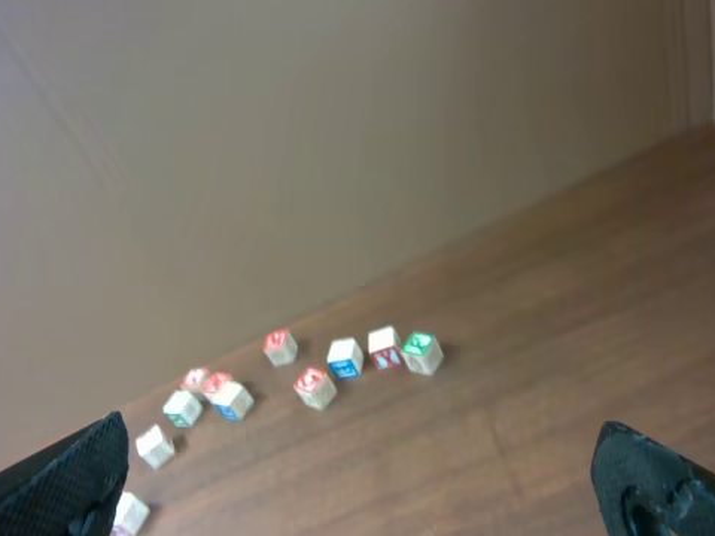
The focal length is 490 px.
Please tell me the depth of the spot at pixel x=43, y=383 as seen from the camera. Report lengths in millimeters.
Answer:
682 mm
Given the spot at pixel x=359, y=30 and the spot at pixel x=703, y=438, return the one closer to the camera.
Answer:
the spot at pixel x=703, y=438
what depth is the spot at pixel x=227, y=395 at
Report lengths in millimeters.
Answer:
576 mm
